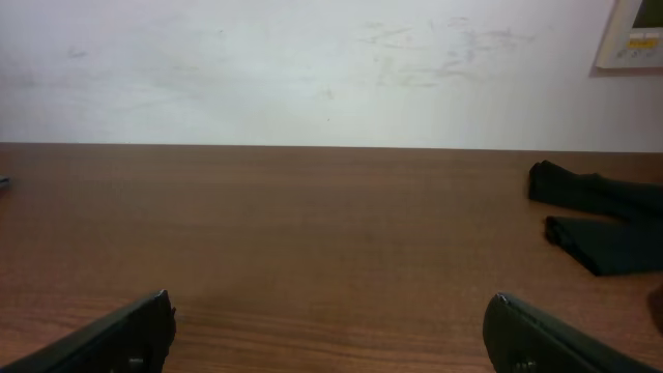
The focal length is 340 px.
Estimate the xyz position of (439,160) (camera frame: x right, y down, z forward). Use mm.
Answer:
(189, -43, 570)

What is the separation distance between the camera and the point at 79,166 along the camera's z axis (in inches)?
23.34

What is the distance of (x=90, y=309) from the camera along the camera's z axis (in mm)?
311

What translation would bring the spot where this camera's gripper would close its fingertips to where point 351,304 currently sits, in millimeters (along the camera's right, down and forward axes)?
(22, 74, 215)

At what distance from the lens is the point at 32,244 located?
40.0 cm

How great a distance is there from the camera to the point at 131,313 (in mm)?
76

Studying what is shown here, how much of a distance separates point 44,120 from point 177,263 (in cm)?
56.2

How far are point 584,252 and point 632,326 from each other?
0.080m

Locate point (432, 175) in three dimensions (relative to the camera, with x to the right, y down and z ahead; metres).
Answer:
(0.162, -0.015, 0.522)

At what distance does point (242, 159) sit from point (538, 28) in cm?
51.4

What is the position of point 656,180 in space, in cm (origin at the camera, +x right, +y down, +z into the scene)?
(48.1, -0.7, 48.9)

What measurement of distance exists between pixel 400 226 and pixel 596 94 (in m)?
0.417

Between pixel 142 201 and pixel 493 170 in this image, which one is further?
pixel 493 170

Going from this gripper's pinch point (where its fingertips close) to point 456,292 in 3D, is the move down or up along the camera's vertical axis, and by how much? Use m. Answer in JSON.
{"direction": "down", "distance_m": 0.067}

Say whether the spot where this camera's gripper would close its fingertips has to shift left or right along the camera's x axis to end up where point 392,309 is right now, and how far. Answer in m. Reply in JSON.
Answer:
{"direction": "right", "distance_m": 0.057}

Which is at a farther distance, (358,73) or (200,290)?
(358,73)

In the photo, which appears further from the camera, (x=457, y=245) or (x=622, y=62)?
(x=622, y=62)

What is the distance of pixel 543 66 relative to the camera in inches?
20.78

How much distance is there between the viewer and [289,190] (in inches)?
19.57

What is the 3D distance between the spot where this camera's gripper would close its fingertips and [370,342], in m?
0.205

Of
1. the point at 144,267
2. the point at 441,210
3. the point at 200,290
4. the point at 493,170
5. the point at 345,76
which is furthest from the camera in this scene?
the point at 345,76

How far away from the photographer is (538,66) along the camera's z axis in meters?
0.529

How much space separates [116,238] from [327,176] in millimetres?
296

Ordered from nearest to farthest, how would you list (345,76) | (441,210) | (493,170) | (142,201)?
(441,210) → (142,201) → (493,170) → (345,76)

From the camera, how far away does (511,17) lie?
0.500 metres

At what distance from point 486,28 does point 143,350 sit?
589 millimetres

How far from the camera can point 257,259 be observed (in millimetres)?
366
